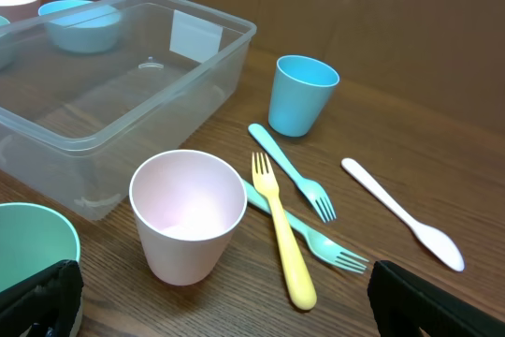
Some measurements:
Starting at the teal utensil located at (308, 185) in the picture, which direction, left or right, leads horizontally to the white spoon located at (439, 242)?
Right
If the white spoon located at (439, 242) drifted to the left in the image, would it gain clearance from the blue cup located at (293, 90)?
No
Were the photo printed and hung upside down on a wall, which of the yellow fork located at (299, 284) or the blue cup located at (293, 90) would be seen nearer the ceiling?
The yellow fork
